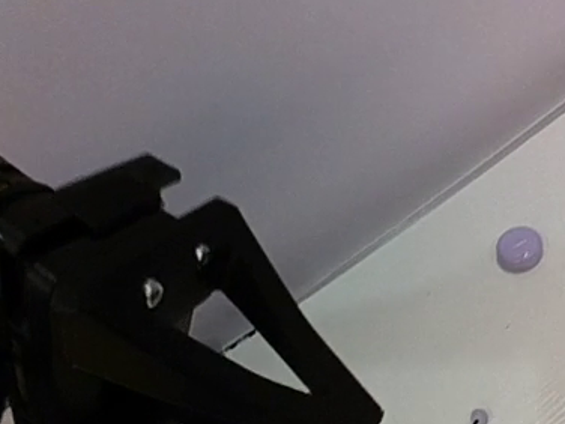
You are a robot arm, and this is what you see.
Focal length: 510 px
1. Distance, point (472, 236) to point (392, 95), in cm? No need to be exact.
Roughly 19 cm.
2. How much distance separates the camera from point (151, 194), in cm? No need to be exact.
Roughly 14 cm.
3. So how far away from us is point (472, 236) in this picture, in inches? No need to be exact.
Roughly 21 in.
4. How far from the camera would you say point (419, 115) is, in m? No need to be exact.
Roughly 0.61 m.
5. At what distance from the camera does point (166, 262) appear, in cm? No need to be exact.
Roughly 13 cm.
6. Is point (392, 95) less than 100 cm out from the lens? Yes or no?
Yes.
